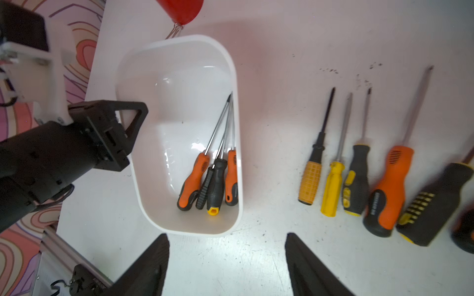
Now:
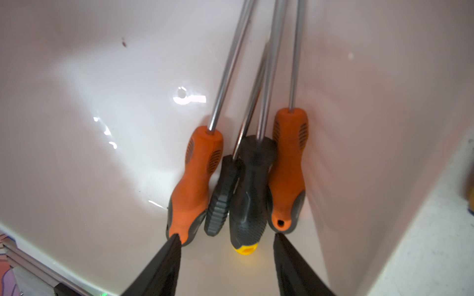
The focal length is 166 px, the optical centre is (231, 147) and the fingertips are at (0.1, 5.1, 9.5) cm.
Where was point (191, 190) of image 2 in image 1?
[194, 177]
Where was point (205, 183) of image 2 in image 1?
[200, 175]
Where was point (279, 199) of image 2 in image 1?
[227, 185]
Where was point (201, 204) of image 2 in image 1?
[197, 186]
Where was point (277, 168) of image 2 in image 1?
[227, 172]
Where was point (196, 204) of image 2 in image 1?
[194, 185]
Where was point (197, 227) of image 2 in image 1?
[193, 200]
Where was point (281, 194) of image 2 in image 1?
[228, 183]
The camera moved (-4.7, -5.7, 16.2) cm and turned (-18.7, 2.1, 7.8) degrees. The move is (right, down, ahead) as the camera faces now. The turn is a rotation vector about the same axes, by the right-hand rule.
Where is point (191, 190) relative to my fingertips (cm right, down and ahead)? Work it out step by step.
In image 1: (194, 177)
Lens distortion: small
Without the rotation = (194, 177) rotated by (18.7, -2.1, -7.8) degrees = (189, 128)
Disparity in y = 128 - 190 = -62 px
Pixels from centre = 128 - 147 = -19 px
Depth = (focal length * move down - pixels from centre * move ahead) / disparity = (166 * (-5.7) - (-19) * 16.2) / (-62) = (-946.2 - (-307.8)) / (-62) = -638.4 / (-62) = 10.3 cm
Right of the camera: about -2.5 cm
Down from the camera: about 2.4 cm
Offset = (right, down, depth) - fingertips = (-2.5, 2.4, 10.3) - (0.1, 5.1, 9.5) = (-2.6, -2.7, 0.8) cm
Between the fingers? no
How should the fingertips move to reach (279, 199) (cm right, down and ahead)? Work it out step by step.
In image 1: (227, 185)
Lens distortion: small
Without the rotation = (227, 185) rotated by (18.7, -2.1, -7.8) degrees = (222, 131)
Disparity in y = 131 - 199 = -68 px
Pixels from centre = 131 - 147 = -16 px
Depth = (focal length * move down - pixels from centre * move ahead) / disparity = (166 * (-5.7) - (-16) * 16.2) / (-68) = (-946.2 - (-259.2)) / (-68) = -687 / (-68) = 10.1 cm
Right of the camera: about 2.9 cm
Down from the camera: about 2.9 cm
Offset = (right, down, depth) - fingertips = (2.9, 2.9, 10.1) - (0.1, 5.1, 9.5) = (2.8, -2.2, 0.6) cm
Between the fingers? maybe
